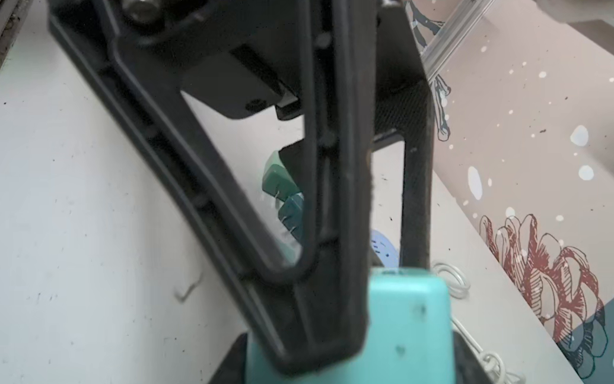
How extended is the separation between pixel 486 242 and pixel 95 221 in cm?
65.5

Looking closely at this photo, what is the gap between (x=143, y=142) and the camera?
0.076m

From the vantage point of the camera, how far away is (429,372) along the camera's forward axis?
0.256 feet

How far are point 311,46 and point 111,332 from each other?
24.7 centimetres

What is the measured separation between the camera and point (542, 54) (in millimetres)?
701

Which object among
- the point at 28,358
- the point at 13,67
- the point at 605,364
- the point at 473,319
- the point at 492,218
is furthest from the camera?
the point at 492,218

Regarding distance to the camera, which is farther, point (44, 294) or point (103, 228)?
point (103, 228)

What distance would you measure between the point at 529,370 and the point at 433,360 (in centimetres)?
52.5

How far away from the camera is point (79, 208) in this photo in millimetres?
304

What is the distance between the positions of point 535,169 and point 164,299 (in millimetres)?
653

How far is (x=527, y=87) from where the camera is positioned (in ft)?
2.356

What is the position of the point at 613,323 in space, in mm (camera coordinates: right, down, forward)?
(449, 178, 573)

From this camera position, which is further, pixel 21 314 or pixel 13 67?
pixel 13 67

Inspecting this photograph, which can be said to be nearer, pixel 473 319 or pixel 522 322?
pixel 473 319

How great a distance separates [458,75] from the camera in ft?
2.762

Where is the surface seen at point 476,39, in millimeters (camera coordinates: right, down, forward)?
(380, -318, 819)

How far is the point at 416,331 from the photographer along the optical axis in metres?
0.079

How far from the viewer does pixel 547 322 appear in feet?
2.101

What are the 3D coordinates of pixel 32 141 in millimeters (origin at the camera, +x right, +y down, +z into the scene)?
(-200, -38, 316)

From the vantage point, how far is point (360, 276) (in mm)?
65

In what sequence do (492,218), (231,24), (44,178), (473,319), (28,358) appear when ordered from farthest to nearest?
(492,218) → (473,319) → (44,178) → (28,358) → (231,24)

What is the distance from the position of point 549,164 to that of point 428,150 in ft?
2.150

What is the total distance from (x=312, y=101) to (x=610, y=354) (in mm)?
708
